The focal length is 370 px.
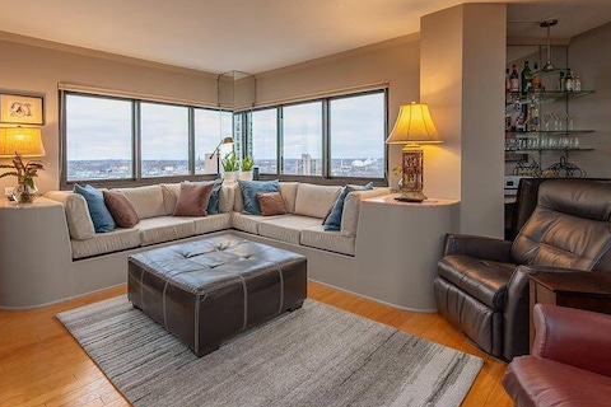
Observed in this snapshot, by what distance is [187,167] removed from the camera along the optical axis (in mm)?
5055

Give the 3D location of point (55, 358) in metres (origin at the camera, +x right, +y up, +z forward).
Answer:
(-1.53, -0.94, 2.19)

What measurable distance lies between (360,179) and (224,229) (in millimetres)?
1705

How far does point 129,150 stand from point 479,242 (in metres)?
3.89

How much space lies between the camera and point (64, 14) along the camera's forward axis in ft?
9.46

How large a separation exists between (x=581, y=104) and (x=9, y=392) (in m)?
5.14

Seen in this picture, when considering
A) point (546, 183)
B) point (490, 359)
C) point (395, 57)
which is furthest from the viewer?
point (395, 57)

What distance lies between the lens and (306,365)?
7.28ft

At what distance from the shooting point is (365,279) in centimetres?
326

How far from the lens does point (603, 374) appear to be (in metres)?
1.49

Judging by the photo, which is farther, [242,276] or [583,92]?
[583,92]

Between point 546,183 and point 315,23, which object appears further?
point 315,23

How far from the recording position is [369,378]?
213 cm

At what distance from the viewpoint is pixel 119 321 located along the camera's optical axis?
2671 mm

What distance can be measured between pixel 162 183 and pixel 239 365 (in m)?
3.15

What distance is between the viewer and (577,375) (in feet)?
4.63

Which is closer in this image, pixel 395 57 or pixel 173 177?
pixel 395 57

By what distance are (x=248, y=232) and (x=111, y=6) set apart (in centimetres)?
253

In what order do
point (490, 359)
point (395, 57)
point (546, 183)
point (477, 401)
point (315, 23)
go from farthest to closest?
point (395, 57) > point (315, 23) > point (546, 183) > point (490, 359) > point (477, 401)

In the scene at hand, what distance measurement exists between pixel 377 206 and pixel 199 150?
3.05 meters

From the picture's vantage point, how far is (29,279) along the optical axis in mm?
2841

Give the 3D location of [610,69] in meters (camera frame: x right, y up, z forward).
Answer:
(2.81, 1.26, 3.67)

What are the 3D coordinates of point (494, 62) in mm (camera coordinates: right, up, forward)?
(1526, 1152, 3135)
